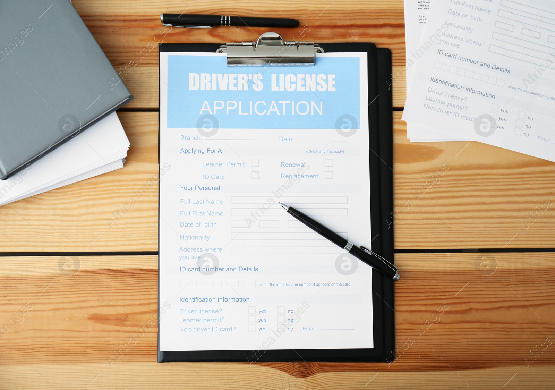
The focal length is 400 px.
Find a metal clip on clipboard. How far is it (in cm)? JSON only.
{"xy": [270, 51], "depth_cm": 40.5}
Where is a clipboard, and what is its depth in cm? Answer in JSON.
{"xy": [377, 190], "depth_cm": 40.4}
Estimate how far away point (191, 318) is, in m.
0.388
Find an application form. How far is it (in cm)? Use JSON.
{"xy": [243, 214], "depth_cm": 39.6}
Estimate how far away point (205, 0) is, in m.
0.418
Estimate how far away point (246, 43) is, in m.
0.405
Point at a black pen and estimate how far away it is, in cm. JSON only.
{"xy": [223, 21], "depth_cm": 40.9}
